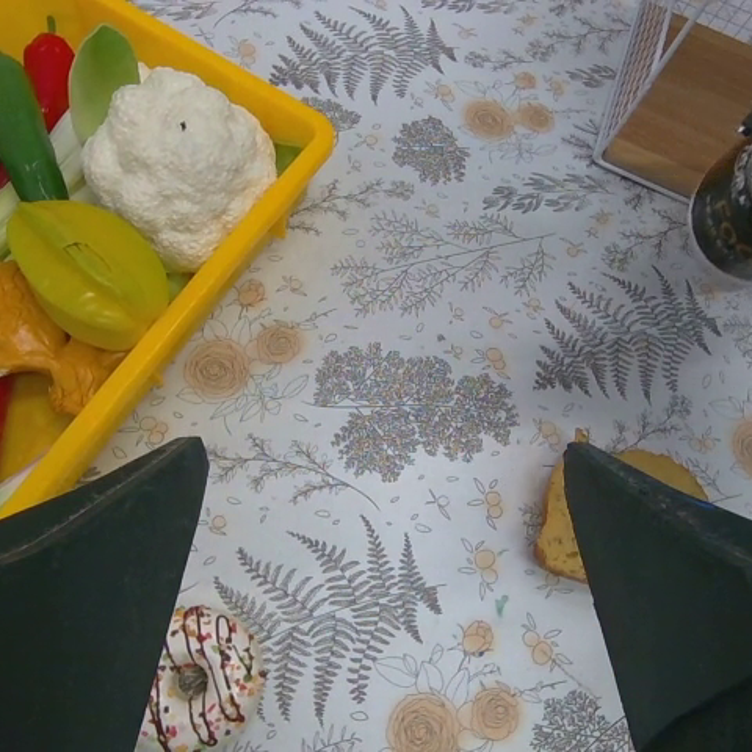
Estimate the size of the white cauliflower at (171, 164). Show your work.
True span ≈ 8.9 cm
Opposite edges: (124, 218), (228, 99)
Span in the image = √((228 - 124)² + (218 - 99)²) = 158 px
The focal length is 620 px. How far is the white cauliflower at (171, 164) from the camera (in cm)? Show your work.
Depth = focal length · true span / span in the image = 620 · 8.9 / 158 = 34.9 cm
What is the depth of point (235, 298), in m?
0.394
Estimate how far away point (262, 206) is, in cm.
34.8
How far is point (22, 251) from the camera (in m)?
0.302
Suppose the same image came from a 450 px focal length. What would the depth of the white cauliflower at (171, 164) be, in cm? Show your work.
Depth = focal length · true span / span in the image = 450 · 8.9 / 158 = 25.3 cm
